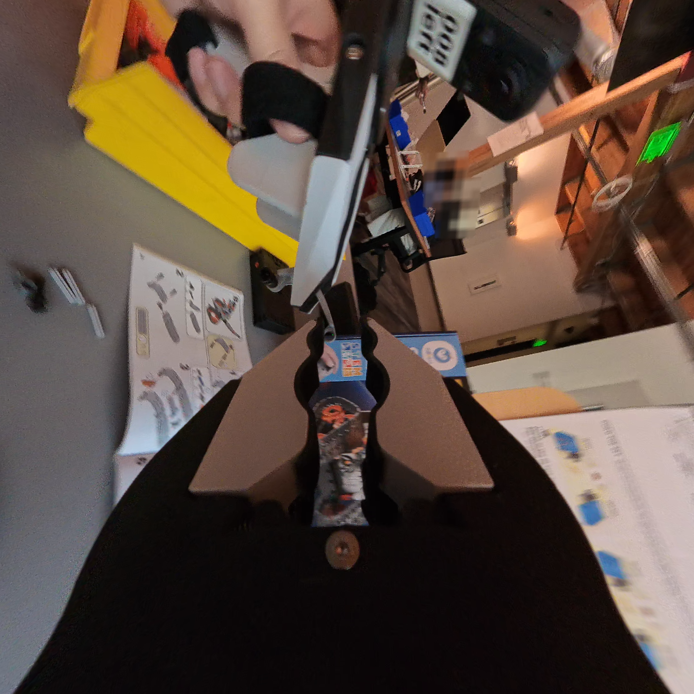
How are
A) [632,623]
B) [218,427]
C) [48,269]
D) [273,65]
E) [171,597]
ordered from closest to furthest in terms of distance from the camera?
[171,597] < [218,427] < [273,65] < [48,269] < [632,623]

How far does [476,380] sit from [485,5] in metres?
4.638

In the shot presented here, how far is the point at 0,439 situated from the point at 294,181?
8.57 inches

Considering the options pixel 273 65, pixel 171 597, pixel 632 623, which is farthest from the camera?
pixel 632 623

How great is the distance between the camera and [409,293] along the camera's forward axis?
4.930m

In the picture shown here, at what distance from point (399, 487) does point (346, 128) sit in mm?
129

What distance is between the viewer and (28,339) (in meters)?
0.186

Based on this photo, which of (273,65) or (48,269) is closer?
(273,65)

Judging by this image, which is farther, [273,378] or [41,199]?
[41,199]

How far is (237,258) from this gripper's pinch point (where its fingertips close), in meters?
0.284

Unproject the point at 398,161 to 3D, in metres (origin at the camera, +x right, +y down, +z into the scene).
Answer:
(0.376, -1.344, 2.109)

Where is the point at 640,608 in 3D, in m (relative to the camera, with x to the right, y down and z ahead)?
(0.313, 0.280, 0.311)

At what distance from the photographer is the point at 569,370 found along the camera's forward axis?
12.506 ft

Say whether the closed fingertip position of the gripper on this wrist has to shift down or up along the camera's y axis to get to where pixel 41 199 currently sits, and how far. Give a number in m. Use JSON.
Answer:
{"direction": "up", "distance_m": 0.093}

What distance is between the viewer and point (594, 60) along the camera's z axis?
3.032 m

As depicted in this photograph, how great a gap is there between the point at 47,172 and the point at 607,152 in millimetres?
6319

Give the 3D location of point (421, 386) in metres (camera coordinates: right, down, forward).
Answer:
(0.024, 0.013, 0.092)

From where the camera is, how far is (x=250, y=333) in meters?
0.362

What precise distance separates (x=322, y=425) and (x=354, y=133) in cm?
28.3

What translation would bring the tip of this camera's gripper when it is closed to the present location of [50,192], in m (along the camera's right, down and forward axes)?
(-0.219, -0.102, 0.063)

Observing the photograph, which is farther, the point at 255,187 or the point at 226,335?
the point at 226,335

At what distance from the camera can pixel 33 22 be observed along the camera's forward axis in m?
0.234

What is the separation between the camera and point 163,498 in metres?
0.062

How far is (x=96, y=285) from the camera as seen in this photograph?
0.750 feet

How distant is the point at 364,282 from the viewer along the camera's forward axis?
2.706m

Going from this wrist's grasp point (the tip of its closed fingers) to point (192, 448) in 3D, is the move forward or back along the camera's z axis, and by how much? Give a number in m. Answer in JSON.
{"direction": "back", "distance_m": 0.081}

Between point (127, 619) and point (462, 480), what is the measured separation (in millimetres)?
63
